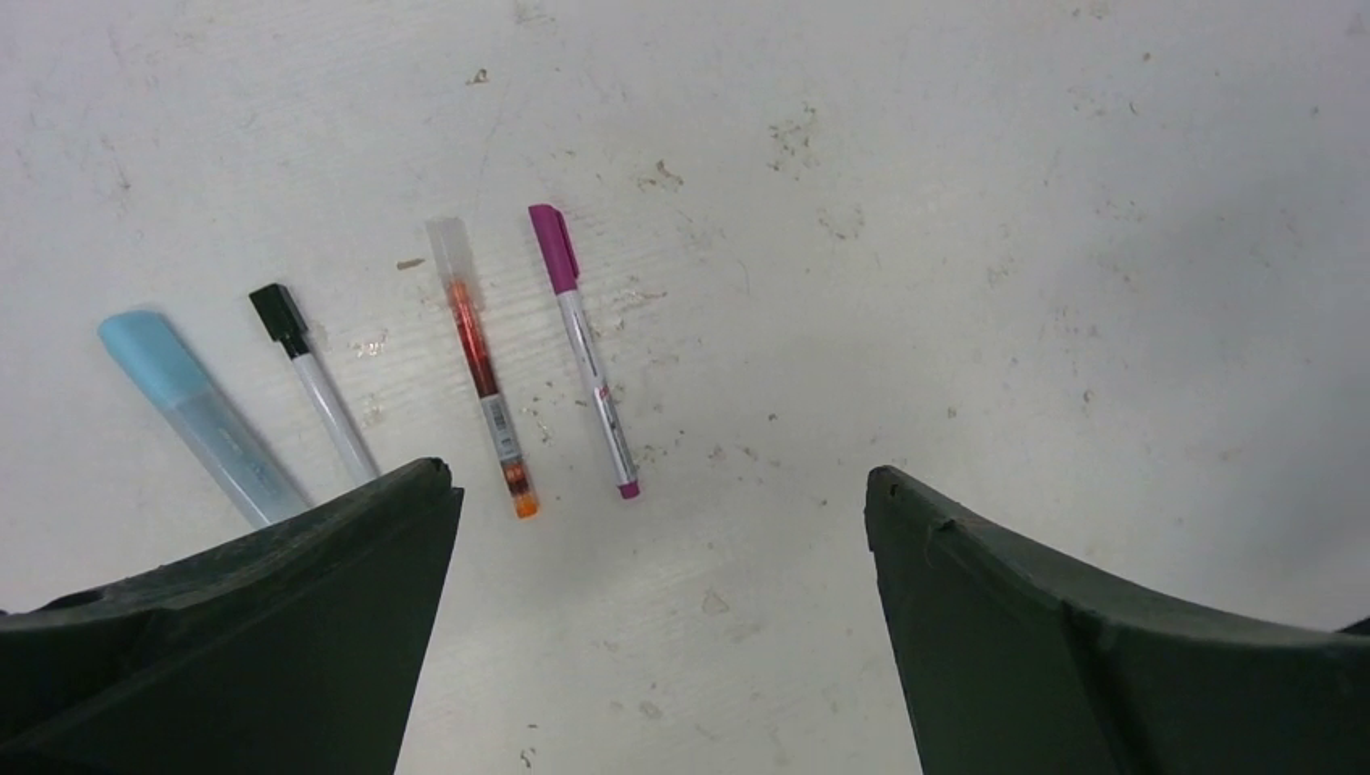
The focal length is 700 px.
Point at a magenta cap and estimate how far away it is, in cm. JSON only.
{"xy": [554, 249], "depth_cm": 32.0}
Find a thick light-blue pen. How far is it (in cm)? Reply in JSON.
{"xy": [183, 394], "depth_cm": 29.2}
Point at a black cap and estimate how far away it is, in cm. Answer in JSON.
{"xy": [278, 314], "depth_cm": 30.3}
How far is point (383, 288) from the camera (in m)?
0.32
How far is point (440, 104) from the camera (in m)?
0.32
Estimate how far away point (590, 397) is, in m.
0.33
